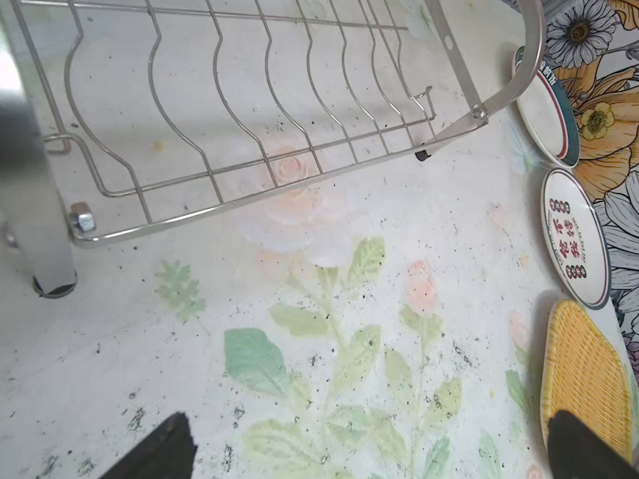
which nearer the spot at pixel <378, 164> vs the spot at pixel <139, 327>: The spot at pixel <139, 327>.
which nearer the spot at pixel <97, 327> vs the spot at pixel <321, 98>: The spot at pixel <97, 327>.
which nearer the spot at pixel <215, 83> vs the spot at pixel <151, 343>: The spot at pixel <151, 343>.
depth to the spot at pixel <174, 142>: 245 mm.
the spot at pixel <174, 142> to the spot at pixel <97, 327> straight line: 108 mm.
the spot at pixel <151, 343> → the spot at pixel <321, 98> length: 216 mm.
